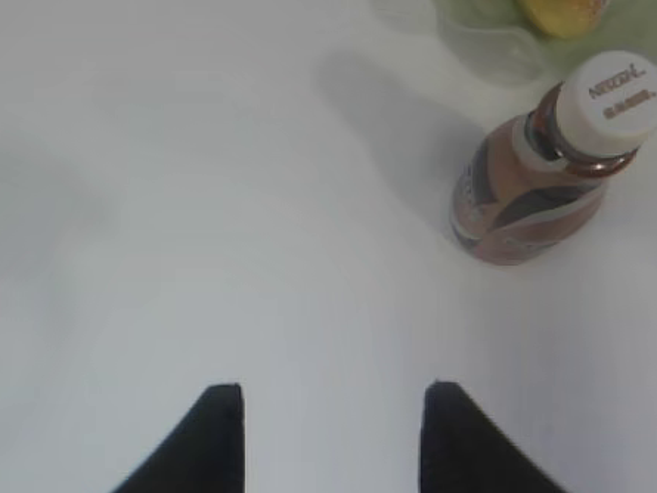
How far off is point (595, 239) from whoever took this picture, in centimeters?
It's 39.4 centimeters away.
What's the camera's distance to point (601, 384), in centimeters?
Estimated at 37.9 centimeters.
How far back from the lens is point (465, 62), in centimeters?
Roughly 41.4 centimeters.
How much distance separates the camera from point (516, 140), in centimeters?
Roughly 28.6 centimeters.
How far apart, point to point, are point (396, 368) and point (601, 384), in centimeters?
About 10.6 centimeters apart.
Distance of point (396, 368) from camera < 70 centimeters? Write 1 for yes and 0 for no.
1
